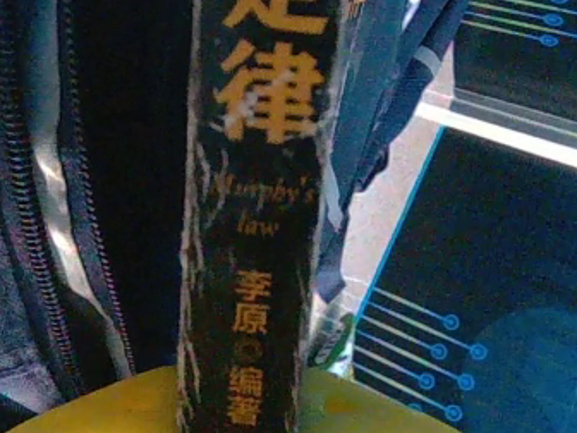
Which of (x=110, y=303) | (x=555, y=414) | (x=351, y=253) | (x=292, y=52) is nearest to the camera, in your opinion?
(x=292, y=52)

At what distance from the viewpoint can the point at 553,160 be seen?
0.829m

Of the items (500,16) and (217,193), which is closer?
(217,193)

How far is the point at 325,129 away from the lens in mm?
60

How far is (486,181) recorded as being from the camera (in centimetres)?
84.3

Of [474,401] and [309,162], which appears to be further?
[474,401]

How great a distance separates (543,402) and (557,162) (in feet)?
0.913

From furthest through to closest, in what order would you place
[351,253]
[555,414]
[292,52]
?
1. [555,414]
2. [351,253]
3. [292,52]

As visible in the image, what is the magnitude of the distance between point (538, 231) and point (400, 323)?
19.4 cm

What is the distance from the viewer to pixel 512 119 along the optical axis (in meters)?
0.833

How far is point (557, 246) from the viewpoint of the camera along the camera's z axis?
80.6cm

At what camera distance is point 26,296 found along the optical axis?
130 mm

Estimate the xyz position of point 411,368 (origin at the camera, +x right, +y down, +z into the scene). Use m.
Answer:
(0.141, 0.175, 0.807)

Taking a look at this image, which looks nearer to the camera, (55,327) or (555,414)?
(55,327)

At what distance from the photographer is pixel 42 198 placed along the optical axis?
0.401 ft

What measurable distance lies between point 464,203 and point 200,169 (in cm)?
81.1

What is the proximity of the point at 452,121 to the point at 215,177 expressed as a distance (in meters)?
0.824

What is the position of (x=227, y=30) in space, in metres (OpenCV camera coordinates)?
(-0.005, -0.016, 0.056)

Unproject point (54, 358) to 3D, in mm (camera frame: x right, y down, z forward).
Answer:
(-50, 30, 141)

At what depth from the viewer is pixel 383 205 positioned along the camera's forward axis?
0.675 metres

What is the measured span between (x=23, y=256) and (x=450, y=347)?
73.2 centimetres

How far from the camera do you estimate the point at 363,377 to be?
816mm
